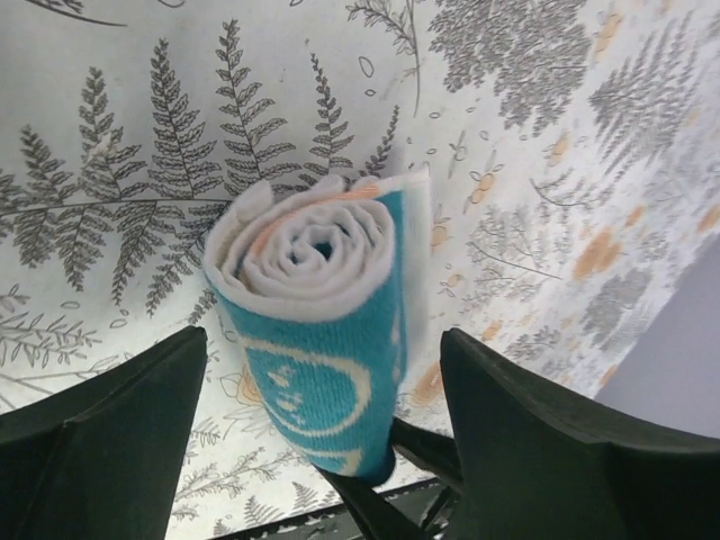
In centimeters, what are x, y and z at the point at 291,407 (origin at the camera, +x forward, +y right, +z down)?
(15.9, -2.3, 4.6)

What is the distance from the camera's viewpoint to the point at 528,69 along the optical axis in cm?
21.9

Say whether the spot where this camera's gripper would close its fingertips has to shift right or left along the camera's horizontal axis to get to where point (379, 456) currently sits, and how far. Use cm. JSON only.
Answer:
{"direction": "right", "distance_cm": 1.9}

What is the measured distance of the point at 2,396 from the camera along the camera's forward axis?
137mm

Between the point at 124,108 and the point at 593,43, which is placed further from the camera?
the point at 593,43

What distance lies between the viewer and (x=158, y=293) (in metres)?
0.15

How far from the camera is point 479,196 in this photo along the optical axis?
0.808 feet

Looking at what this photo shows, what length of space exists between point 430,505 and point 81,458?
0.45 meters

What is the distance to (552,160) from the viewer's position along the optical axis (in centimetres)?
27.5

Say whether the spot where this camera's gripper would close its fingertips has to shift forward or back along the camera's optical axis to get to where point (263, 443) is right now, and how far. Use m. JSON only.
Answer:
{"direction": "forward", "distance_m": 0.089}

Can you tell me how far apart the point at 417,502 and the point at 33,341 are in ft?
1.27

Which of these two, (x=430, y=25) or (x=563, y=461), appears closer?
(x=563, y=461)

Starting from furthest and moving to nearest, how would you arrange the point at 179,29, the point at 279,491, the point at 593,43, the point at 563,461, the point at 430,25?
the point at 279,491 → the point at 593,43 → the point at 430,25 → the point at 179,29 → the point at 563,461

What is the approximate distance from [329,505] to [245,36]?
0.30 m

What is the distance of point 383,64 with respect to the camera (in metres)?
0.17

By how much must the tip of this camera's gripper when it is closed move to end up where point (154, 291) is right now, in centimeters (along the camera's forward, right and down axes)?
(0.4, -5.5, -1.4)

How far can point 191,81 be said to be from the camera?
0.417 feet

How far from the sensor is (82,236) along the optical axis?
129mm

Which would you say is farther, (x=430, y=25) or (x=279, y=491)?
(x=279, y=491)

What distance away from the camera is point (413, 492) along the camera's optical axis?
0.42 metres

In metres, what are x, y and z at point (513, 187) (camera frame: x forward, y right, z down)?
(0.263, 0.081, -0.044)

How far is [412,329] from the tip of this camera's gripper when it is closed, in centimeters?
12.6

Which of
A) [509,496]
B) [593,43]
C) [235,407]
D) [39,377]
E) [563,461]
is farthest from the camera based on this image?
[593,43]

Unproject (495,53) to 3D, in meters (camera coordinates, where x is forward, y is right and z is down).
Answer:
(0.200, 0.055, -0.088)

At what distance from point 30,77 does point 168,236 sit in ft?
0.18

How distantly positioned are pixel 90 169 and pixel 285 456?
0.613ft
